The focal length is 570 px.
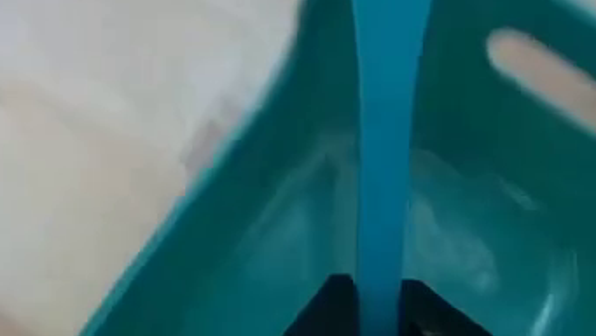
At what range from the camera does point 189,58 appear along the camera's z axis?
0.16 metres

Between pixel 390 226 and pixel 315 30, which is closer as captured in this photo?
pixel 390 226

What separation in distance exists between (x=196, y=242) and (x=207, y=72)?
5.1cm

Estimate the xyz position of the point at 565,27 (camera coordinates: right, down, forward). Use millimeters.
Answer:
(51, -27, 107)

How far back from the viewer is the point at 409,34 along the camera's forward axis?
0.09m

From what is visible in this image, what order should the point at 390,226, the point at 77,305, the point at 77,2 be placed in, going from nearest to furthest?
the point at 390,226, the point at 77,305, the point at 77,2

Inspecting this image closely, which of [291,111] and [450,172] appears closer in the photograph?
[291,111]

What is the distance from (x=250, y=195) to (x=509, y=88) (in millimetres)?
66

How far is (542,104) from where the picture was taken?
0.425 ft

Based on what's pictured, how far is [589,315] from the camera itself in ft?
0.46

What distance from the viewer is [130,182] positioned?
0.493 ft

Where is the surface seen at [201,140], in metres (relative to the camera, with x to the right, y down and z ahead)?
(-0.025, -0.007, 0.155)

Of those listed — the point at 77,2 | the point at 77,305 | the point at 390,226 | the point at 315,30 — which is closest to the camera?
the point at 390,226

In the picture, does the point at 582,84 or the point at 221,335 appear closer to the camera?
the point at 221,335

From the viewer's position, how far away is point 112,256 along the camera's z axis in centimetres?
14.5

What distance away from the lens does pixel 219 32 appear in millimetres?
164

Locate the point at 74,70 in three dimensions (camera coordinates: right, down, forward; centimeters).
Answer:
(-6.0, -2.6, 15.8)

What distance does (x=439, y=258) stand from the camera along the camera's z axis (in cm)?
14.8

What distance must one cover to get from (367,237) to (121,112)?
0.09 metres

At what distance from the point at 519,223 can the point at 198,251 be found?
0.277ft

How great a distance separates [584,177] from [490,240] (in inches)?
1.13

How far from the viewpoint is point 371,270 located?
0.309 feet

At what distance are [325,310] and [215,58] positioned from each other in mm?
95
